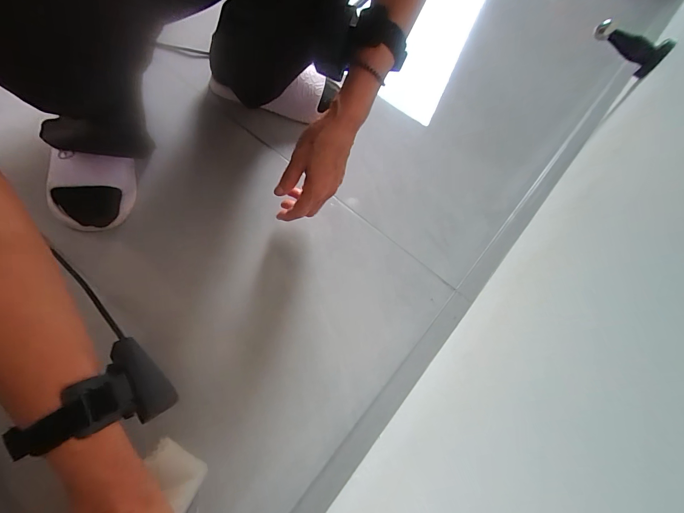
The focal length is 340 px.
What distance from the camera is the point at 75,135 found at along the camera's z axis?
0.406 m

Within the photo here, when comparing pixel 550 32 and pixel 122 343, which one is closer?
pixel 122 343

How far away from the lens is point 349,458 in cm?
34.0

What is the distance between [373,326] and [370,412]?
0.097 metres

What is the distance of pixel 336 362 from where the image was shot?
0.390 metres

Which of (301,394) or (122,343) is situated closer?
(122,343)

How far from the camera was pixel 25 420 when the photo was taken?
211 mm

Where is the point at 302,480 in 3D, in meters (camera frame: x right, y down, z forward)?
(-0.039, 0.222, 0.332)

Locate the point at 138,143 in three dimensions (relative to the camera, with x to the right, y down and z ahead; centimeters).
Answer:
(-26.4, -14.7, 42.8)

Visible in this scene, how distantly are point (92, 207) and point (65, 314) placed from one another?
236 millimetres

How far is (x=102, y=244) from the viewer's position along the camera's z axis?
16.63 inches

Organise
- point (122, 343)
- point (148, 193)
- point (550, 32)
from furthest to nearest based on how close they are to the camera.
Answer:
point (550, 32), point (148, 193), point (122, 343)

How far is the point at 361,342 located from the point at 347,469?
13.0 cm

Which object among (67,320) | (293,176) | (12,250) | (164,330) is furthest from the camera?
(164,330)

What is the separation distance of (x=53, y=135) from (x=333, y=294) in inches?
15.70

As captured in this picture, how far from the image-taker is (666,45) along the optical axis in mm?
391

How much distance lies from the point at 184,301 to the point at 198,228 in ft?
0.338

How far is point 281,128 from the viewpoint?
0.522 metres

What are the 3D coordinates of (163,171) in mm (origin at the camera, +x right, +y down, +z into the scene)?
(-269, -129, 497)

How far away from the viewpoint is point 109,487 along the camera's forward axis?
0.221 meters

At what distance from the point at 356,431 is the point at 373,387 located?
0.159 ft

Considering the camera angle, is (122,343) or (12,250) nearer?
(12,250)

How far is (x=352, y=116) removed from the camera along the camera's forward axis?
0.336 m
